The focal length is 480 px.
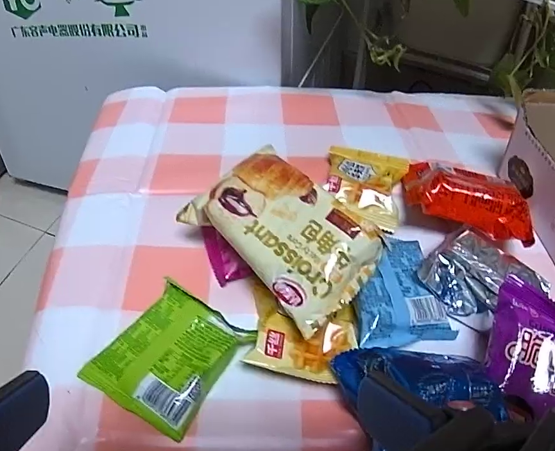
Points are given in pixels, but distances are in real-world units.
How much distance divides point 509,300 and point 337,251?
0.104m

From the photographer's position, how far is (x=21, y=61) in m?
0.582

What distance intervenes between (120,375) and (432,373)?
0.537ft

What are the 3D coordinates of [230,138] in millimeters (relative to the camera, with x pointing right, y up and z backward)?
(-42, 80, -431)

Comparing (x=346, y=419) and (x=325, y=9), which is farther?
(x=325, y=9)

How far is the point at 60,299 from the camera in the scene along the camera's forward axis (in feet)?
0.951

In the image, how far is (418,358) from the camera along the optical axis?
0.725 feet

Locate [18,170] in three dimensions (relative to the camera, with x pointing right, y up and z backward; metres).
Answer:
(-0.465, 0.107, -0.775)

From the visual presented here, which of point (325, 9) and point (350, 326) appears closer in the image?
point (350, 326)

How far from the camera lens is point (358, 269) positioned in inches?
10.08

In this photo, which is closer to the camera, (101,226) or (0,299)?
(101,226)

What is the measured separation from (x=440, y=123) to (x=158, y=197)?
0.990 feet

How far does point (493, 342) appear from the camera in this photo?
24.2 cm

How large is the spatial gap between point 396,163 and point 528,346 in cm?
19.9

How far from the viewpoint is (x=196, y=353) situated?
252mm

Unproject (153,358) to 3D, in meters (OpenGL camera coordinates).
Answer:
(-0.068, -0.073, -0.251)

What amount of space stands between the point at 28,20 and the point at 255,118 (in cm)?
35.0

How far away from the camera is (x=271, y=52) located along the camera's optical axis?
0.484 meters

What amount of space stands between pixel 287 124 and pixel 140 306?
241 millimetres

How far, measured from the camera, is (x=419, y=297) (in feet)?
0.924

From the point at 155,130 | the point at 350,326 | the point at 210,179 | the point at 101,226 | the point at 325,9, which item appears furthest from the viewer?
the point at 325,9

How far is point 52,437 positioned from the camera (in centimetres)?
22.2

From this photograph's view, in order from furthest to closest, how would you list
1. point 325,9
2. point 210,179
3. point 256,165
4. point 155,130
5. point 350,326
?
point 325,9
point 155,130
point 210,179
point 256,165
point 350,326
